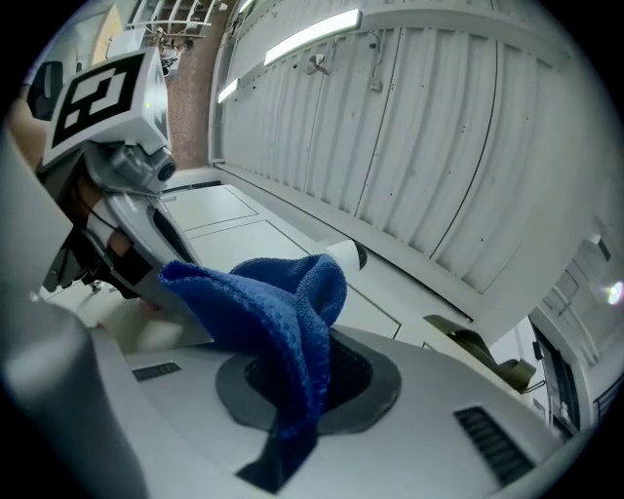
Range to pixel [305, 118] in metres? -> 1.33 meters
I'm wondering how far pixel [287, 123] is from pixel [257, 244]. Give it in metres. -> 2.11 meters
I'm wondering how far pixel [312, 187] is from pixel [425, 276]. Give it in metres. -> 1.40 meters
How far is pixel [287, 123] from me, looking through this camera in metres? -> 1.54 meters
